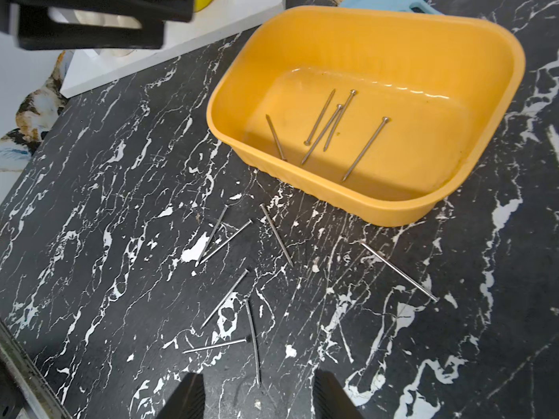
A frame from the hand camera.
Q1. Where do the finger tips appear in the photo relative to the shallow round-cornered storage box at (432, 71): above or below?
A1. The finger tips appear below the shallow round-cornered storage box at (432, 71) in the photo.

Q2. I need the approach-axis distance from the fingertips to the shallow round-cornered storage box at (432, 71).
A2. Roughly 22.2cm.

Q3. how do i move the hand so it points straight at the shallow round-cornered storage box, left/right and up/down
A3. Shift 16.0cm to the right and 10.3cm up.

